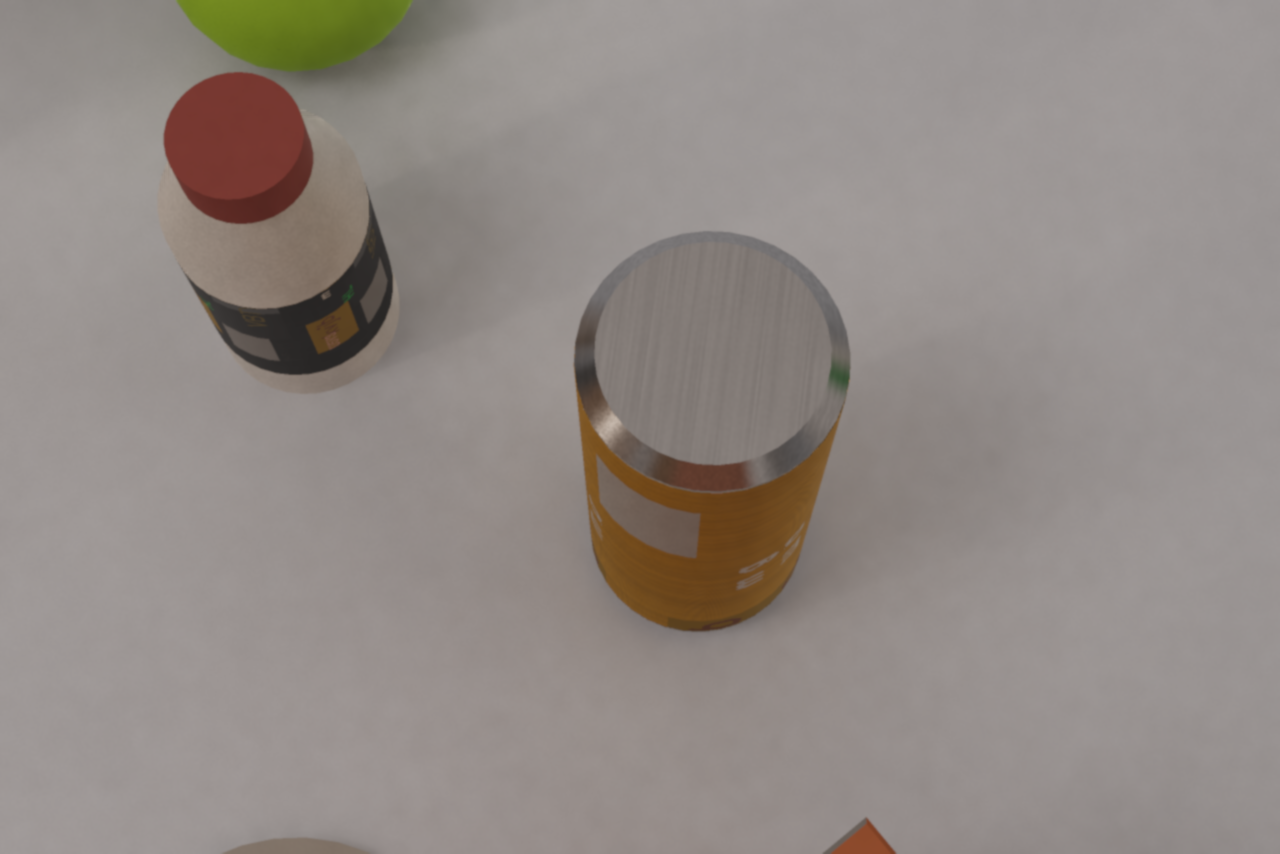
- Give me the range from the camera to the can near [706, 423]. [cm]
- 38cm
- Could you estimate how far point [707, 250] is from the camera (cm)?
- 39cm
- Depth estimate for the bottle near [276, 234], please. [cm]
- 45cm
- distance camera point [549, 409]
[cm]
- 52cm
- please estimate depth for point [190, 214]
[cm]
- 45cm
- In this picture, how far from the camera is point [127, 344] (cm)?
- 53cm
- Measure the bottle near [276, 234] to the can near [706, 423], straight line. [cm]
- 12cm
